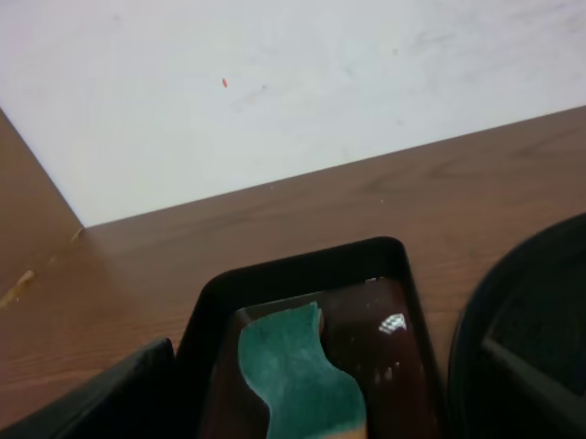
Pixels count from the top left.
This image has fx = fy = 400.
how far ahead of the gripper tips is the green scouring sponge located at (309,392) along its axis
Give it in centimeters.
10.6 centimeters
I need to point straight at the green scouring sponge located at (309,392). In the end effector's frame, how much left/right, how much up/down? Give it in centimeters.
left 0.8 centimeters; down 13.6 centimeters
